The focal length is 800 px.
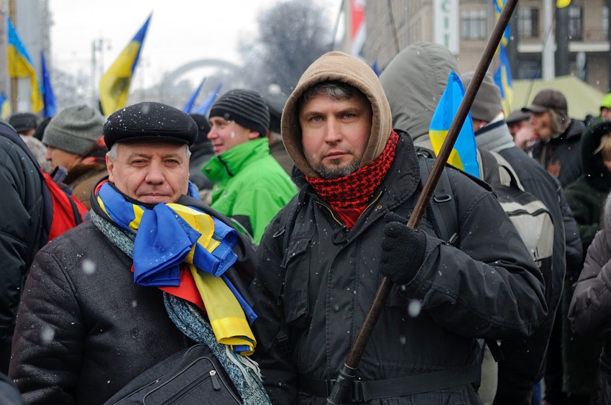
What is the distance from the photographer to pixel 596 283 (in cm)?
351

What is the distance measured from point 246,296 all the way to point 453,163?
115 cm

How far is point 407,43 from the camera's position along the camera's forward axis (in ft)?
156

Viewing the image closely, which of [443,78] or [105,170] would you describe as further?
[105,170]

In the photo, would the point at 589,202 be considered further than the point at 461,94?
Yes

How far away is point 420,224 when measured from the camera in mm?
2430

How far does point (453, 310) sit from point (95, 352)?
1088mm

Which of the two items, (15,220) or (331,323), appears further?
(15,220)

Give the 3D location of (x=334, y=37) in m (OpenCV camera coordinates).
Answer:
(0.47, -2.66, 12.98)

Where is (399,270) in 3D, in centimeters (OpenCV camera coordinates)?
(26, 19, 221)

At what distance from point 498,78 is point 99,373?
7902 millimetres

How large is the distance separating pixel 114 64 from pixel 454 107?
514cm

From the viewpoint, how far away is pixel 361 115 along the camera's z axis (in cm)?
262

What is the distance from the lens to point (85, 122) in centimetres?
515

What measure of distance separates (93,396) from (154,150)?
2.70ft

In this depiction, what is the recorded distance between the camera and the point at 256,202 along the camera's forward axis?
14.5 ft

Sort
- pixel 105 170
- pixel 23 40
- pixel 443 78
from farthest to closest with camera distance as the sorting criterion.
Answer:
pixel 23 40 > pixel 105 170 > pixel 443 78

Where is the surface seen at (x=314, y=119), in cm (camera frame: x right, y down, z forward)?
(3, -28, 268)

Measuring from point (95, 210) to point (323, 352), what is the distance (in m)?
0.88

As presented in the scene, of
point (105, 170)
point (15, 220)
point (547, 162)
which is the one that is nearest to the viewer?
point (15, 220)

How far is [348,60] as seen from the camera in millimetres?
2644

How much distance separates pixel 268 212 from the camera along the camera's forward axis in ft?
14.4

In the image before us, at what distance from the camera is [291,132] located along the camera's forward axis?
2.75 meters
